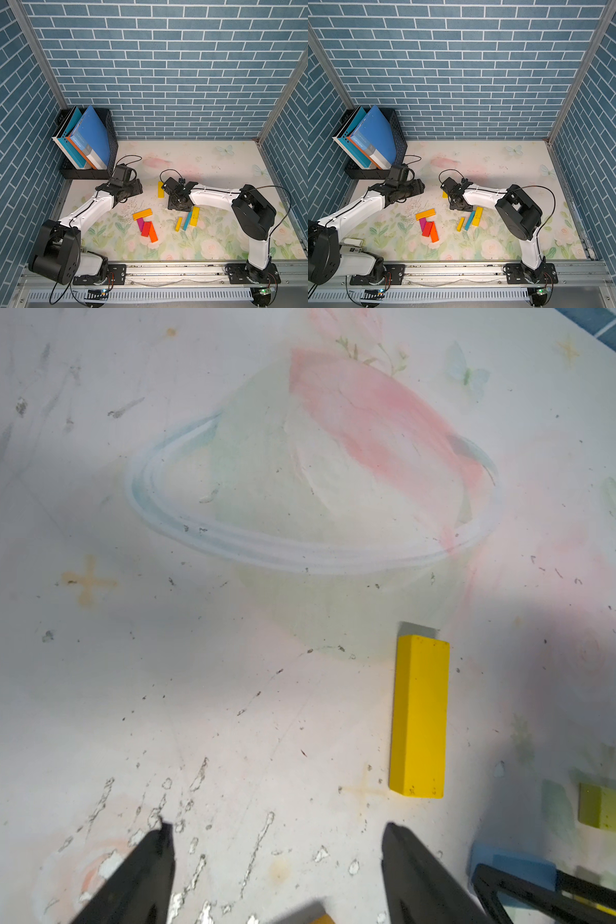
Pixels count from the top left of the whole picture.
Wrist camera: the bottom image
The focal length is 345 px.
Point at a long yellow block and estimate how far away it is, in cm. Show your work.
Position in the image: (420, 716)
Opposite edges: (392, 715), (446, 717)
Span in pixels = √((446 - 392)² + (717 - 715)²) = 54 px
True span ≈ 3.3 cm
Distance from the camera = focal length · true span / span in pixels = 345 · 3.3 / 54 = 21.1 cm
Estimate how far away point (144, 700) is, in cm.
17.1
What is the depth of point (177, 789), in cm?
17.2
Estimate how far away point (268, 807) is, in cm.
18.6
